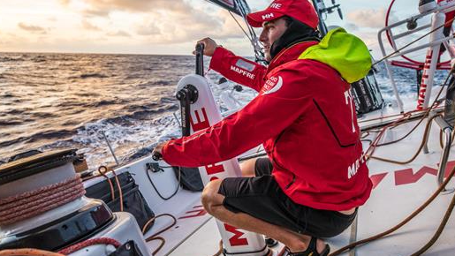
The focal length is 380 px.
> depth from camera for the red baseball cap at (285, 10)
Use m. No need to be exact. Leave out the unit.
1.4
